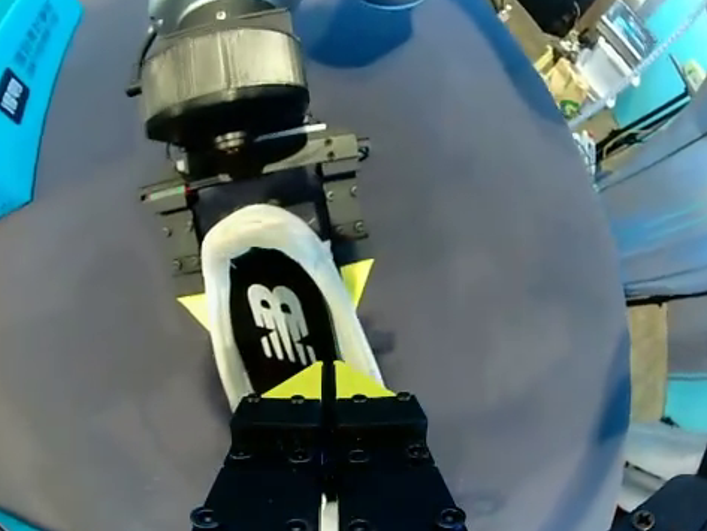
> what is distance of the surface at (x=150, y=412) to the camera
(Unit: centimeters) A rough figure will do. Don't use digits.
twenty centimetres
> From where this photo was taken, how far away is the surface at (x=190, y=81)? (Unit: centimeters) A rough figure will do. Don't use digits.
eight centimetres
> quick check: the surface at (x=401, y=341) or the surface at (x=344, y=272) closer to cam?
the surface at (x=344, y=272)
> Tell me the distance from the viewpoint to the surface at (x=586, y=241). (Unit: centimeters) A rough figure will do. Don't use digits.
twenty-nine centimetres
